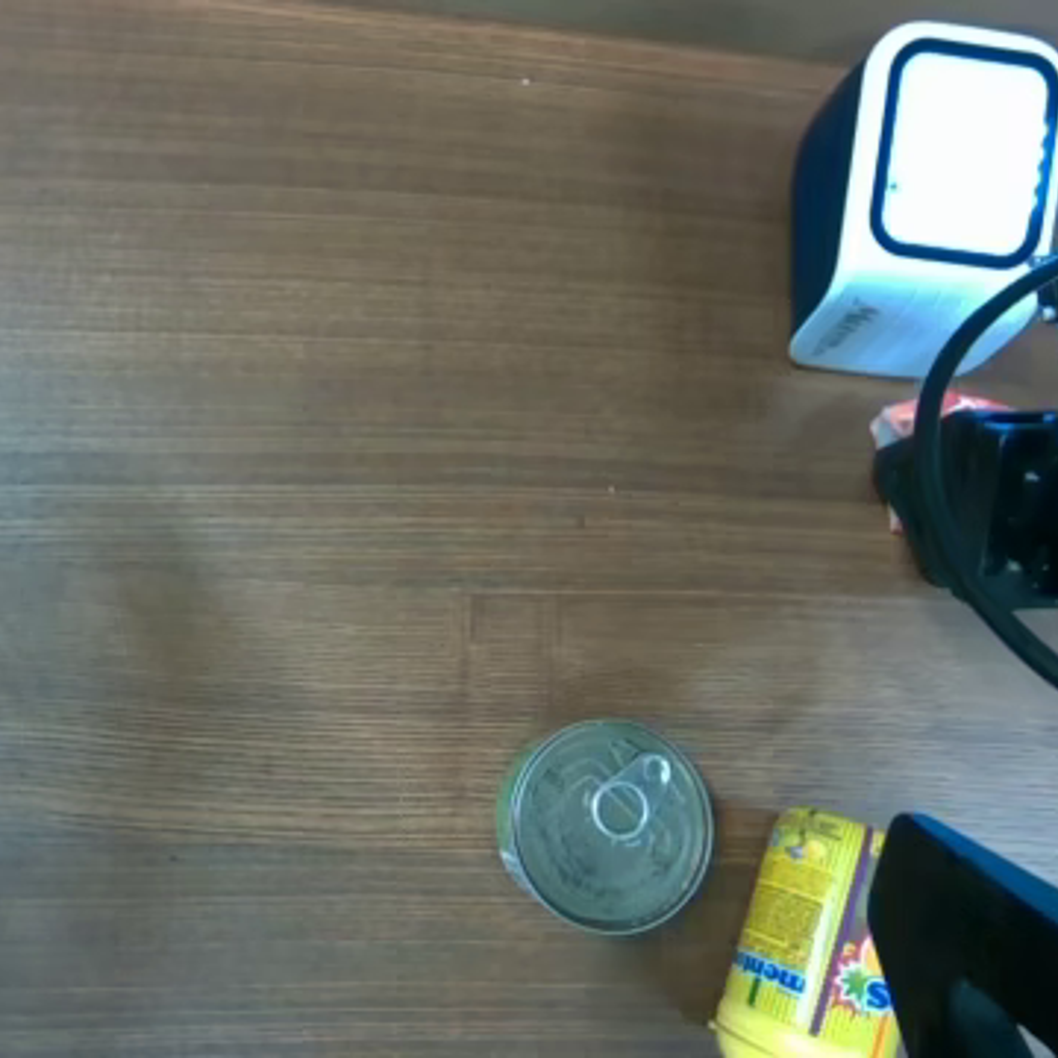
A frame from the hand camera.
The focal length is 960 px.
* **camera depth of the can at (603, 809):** 35 centimetres
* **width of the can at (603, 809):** 8 centimetres
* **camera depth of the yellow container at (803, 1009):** 32 centimetres
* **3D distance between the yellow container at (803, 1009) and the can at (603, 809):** 9 centimetres
